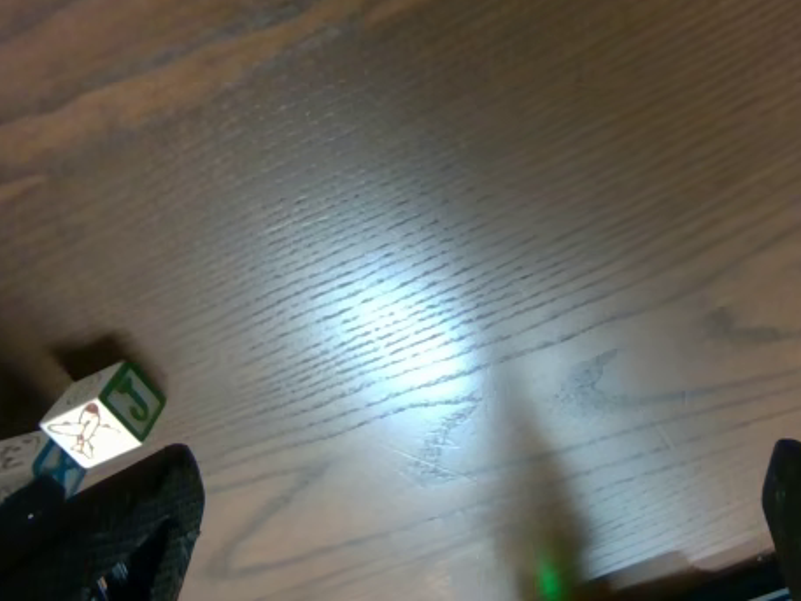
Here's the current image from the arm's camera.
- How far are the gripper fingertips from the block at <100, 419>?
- The block at <100, 419> is 21.6 cm away.
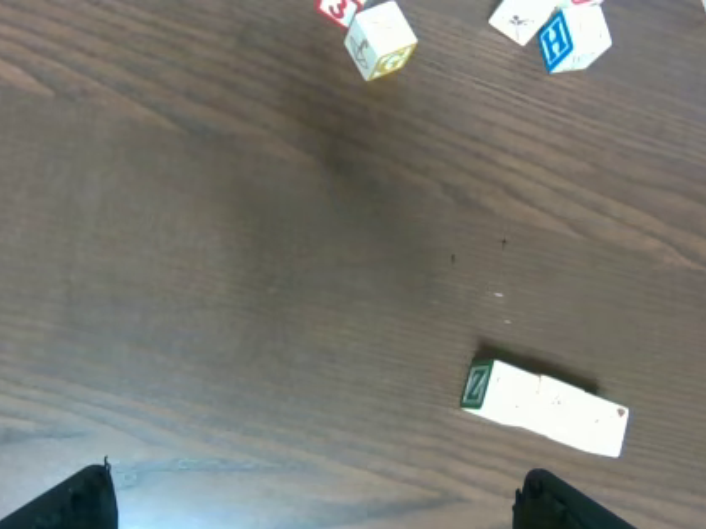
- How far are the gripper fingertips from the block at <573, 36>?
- The block at <573, 36> is 37.1 cm away.
